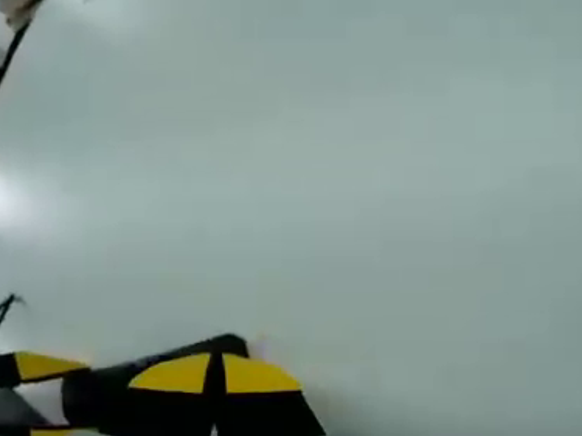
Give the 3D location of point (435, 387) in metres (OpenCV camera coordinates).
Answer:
(0.058, 0.063, 0.105)

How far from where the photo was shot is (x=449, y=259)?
0.379 feet

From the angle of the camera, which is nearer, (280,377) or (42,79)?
(280,377)

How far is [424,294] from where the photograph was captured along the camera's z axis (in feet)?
0.383

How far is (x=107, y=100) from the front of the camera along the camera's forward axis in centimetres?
24.1

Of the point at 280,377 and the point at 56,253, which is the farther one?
the point at 56,253

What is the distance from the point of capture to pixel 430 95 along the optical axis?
0.431ft

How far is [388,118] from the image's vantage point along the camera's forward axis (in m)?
0.138

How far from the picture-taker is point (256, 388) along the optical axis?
83 mm

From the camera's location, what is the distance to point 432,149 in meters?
0.127

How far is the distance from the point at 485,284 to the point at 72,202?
0.281 metres

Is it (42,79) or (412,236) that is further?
(42,79)

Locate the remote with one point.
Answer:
(120,382)

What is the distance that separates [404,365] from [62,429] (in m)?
0.194

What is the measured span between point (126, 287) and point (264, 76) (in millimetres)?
149

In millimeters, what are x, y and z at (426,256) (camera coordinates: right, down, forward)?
(53, 15, 120)

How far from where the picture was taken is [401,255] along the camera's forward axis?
124 mm

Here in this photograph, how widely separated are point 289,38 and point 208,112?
6.6 centimetres
